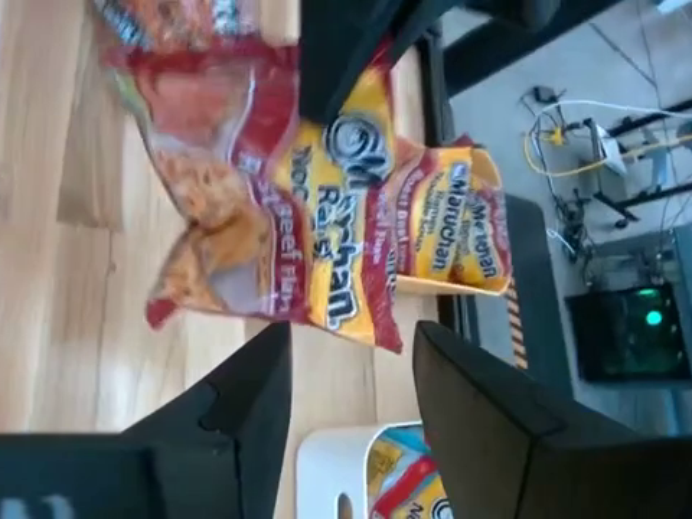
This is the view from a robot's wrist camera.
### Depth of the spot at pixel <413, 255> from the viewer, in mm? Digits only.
410

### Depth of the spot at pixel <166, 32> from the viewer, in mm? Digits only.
293

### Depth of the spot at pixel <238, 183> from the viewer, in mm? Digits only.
174

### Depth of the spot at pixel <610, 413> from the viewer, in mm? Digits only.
2689

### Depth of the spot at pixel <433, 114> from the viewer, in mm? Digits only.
534

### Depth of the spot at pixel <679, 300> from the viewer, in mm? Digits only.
2440

